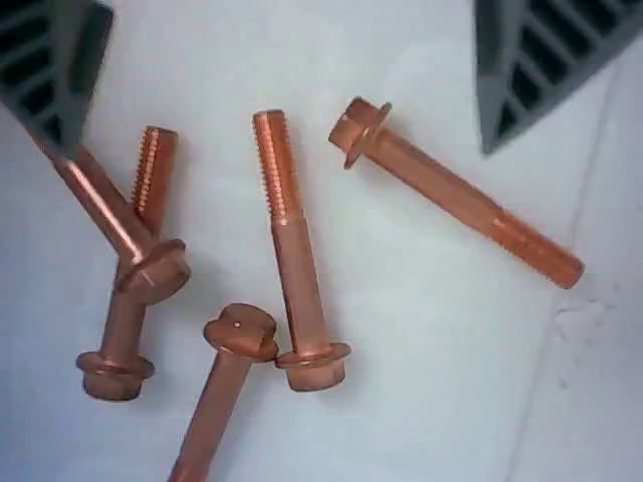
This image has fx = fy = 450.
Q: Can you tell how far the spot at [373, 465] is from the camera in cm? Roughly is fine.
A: Roughly 20 cm.
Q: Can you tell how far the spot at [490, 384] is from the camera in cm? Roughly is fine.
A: Roughly 20 cm.
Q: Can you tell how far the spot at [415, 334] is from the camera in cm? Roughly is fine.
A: Roughly 20 cm.
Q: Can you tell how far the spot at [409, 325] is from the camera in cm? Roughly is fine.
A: Roughly 20 cm.
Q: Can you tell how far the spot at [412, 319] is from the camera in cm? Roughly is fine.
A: Roughly 20 cm.
